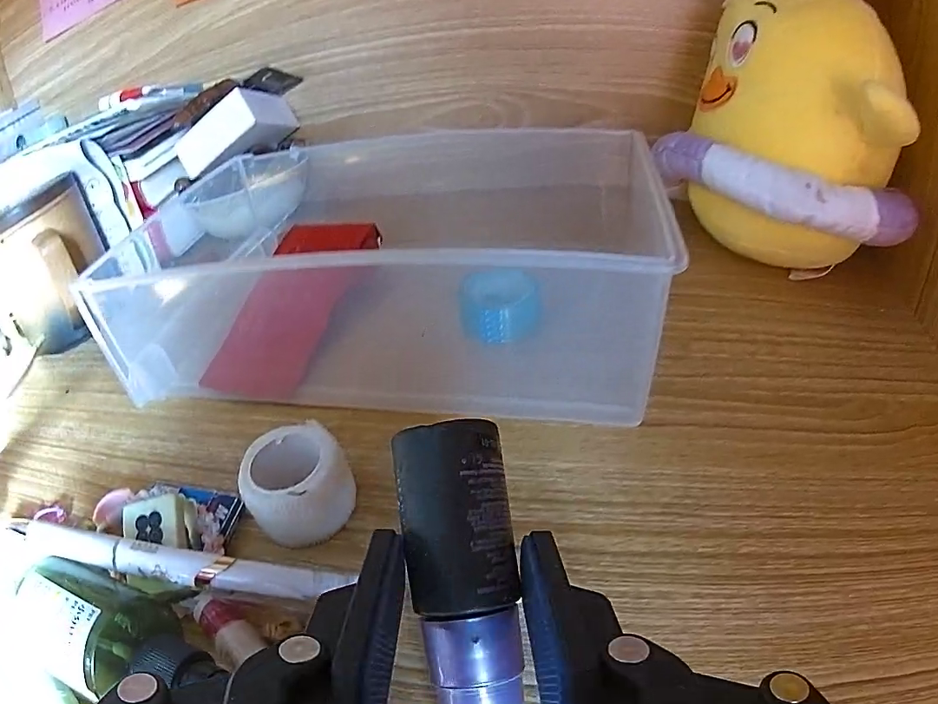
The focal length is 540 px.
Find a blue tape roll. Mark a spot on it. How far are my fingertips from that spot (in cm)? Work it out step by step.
Where the fingertips would meet: at (460, 564), depth ≈ 12.9 cm
Blue tape roll: at (498, 300), depth ≈ 17.0 cm
Forward = object depth − fingertip depth = 17.0 − 12.9 = 4.1 cm
Right of the fingertips ≈ 1.2 cm
Down from the fingertips ≈ -7.4 cm
Total distance = √(forward² + right² + down²) = √(4.1² + 1.2² + (-7.4)²) = 8.5 cm
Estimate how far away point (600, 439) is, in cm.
19.8
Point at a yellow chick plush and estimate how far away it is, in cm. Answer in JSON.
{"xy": [802, 85], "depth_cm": 17.7}
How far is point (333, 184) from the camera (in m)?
0.310
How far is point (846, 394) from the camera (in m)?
0.195
